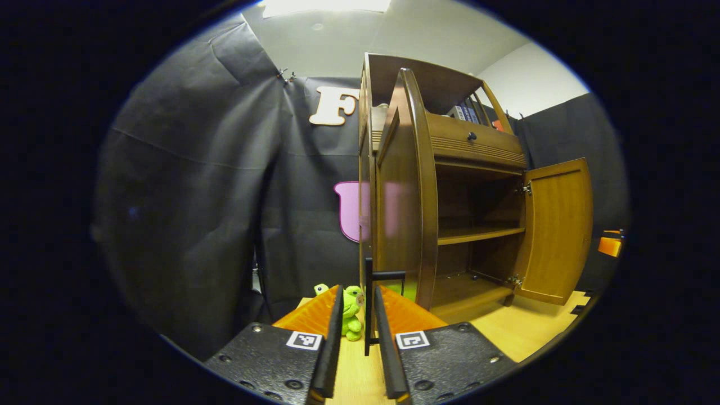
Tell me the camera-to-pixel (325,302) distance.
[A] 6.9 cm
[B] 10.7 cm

B

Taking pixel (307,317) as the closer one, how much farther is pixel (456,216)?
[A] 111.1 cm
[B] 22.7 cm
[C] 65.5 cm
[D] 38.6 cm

C

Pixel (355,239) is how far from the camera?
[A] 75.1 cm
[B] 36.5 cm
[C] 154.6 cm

A

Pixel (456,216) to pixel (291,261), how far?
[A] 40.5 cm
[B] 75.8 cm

B

